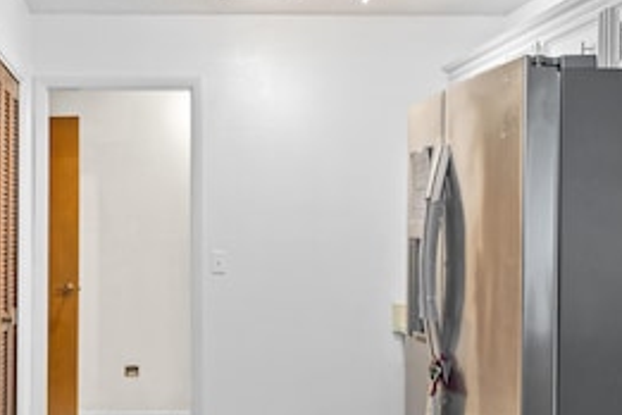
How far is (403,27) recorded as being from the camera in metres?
5.20

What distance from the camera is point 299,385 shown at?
16.4 ft

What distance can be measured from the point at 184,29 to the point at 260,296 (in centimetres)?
141

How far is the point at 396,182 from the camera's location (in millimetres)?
5144

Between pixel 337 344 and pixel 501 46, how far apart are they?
165 centimetres

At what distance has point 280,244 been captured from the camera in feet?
16.5

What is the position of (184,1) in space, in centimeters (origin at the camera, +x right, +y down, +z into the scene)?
(-61, -99, 471)

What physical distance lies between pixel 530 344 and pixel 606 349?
0.21m

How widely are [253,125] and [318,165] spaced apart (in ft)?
1.27

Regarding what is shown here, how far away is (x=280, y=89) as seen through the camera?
16.6 feet

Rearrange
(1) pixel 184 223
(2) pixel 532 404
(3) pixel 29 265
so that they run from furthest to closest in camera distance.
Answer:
(1) pixel 184 223
(3) pixel 29 265
(2) pixel 532 404

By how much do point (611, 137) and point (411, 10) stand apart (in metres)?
2.47

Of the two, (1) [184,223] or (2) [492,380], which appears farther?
(1) [184,223]

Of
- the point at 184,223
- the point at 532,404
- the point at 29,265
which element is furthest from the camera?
the point at 184,223

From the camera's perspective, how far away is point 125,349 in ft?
20.8

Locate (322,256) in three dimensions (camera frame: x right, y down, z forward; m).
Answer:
(0.05, 0.25, 5.06)

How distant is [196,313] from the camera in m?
4.93

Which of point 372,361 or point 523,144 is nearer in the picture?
point 523,144

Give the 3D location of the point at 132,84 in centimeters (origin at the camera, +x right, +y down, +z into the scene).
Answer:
(-90, -62, 490)

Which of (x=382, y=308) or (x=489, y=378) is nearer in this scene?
(x=489, y=378)

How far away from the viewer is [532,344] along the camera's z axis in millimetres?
2698

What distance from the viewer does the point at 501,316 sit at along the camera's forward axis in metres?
2.80

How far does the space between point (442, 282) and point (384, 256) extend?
6.30 ft
